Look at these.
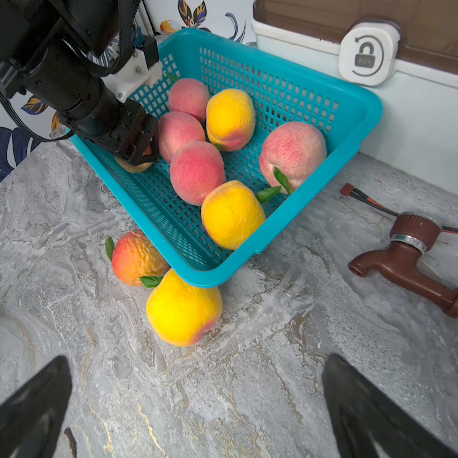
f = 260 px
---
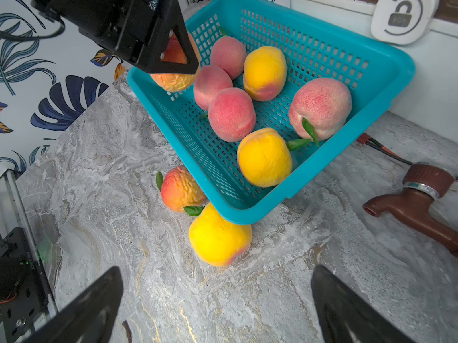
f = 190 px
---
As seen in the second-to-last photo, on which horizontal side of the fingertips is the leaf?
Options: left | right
left
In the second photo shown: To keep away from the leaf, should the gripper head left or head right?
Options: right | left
left
